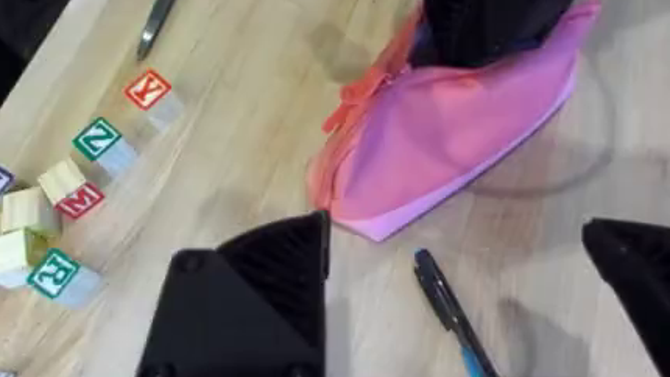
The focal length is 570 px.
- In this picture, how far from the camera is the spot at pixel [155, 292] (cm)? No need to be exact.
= 41
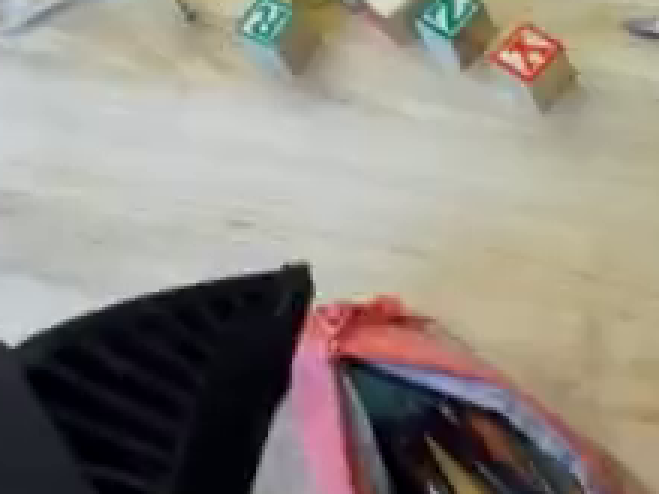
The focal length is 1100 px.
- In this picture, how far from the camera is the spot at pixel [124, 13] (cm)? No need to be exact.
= 71
